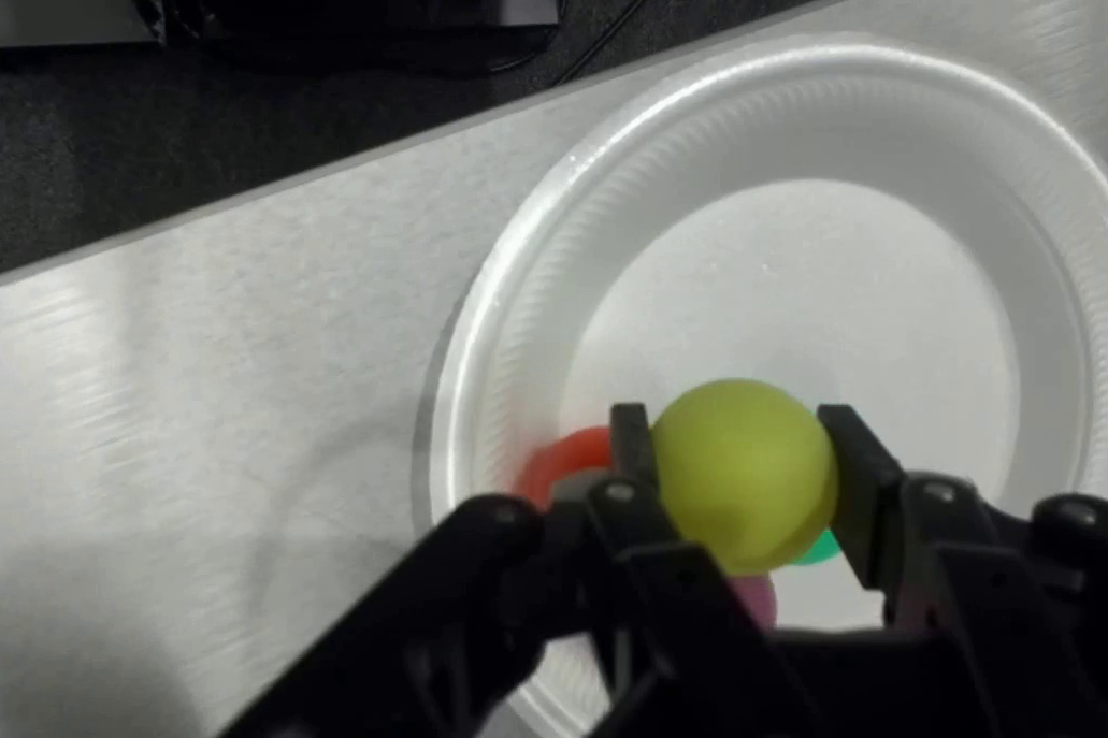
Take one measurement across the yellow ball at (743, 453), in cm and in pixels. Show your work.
Physical span ~ 3.9 cm
Endpoints: (732, 379), (763, 575)
Apparent span = sqrt((763 - 732)**2 + (575 - 379)**2) = 198 px
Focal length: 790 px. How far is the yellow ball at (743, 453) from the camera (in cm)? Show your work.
Depth = focal length * physical span / apparent span = 790 * 3.9 / 198 = 15.6 cm
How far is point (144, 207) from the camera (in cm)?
90.2
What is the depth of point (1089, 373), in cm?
24.3
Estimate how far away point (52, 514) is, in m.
0.203
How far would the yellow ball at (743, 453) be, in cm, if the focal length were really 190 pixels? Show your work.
Depth = focal length * physical span / apparent span = 190 * 3.9 / 198 = 3.7 cm
